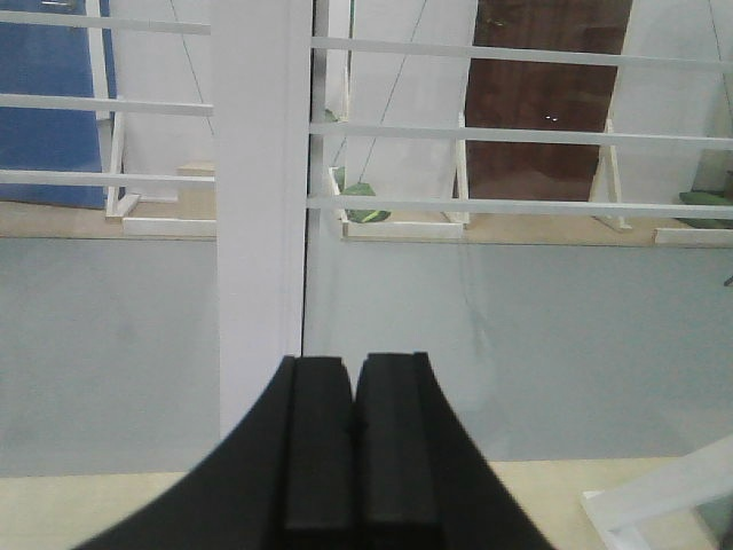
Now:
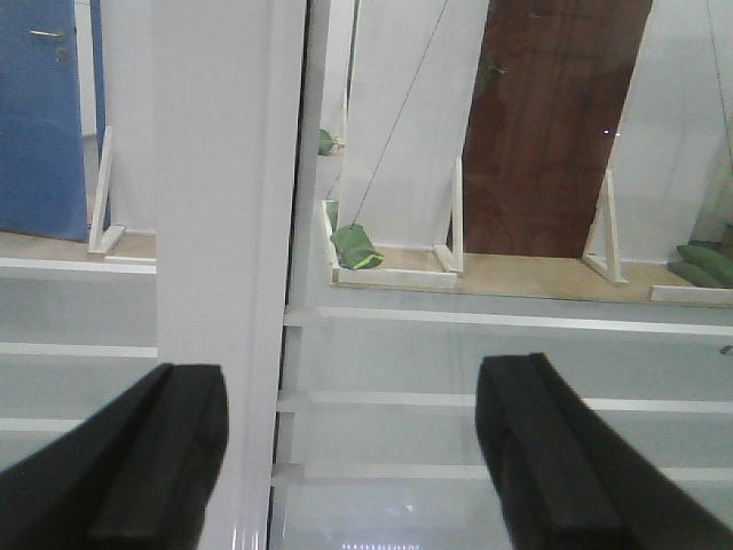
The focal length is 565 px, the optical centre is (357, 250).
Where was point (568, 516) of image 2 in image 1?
on the gripper
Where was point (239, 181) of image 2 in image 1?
out of view
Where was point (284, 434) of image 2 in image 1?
[320, 151]
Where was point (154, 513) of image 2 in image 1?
on the gripper
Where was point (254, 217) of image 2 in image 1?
out of view
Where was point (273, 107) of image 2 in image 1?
out of view
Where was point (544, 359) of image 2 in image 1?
on the gripper
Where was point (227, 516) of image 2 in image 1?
[275, 226]
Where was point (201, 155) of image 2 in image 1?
out of view
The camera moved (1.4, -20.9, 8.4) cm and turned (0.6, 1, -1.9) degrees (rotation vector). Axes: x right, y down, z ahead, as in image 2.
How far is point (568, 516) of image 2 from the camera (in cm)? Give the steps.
Match in image 1: it moves with the camera, so can't triangulate
Depth by eye ≈ 7.3 cm
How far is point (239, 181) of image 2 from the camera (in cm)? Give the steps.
Match in image 1: out of view, so can't triangulate
Depth by eye ≈ 33.0 cm
